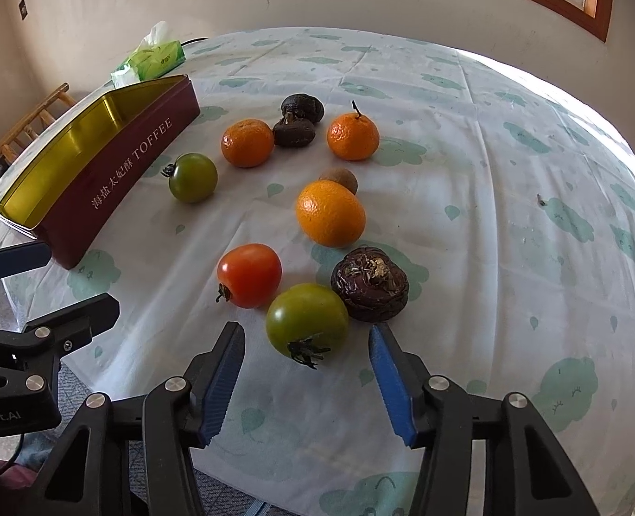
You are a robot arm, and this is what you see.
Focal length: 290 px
Estimate depth: the green tomato at pixel (307, 319). Give it in cm.
=> 11.3 centimetres
What's the camera-distance offset of pixel (431, 134) beyond pixel (100, 189) in cm?
=> 5.8 centimetres
The green tomato at pixel (307, 319) is how far from pixel (89, 318) in cm?
=> 9.9 centimetres
Estimate the distance from the camera to pixel (89, 318). Give it in cm.
=> 9.5 centimetres
